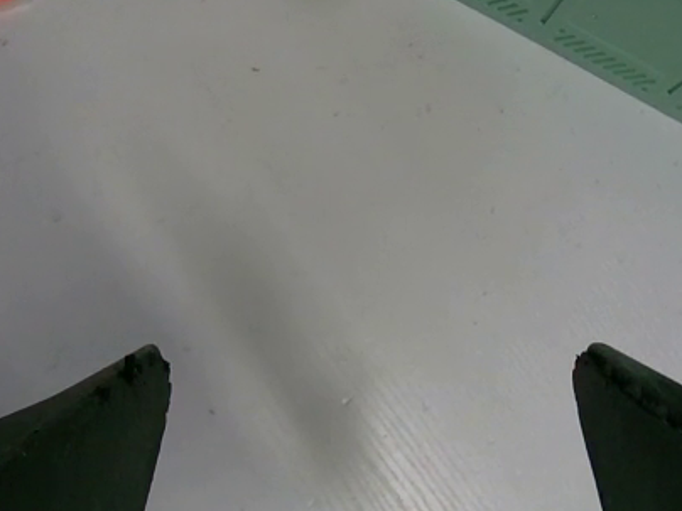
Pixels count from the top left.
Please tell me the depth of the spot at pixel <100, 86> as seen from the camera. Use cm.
roughly 33.0 cm
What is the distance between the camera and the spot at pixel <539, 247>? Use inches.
roughly 13.5 in
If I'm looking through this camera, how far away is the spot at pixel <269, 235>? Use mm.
roughly 326 mm
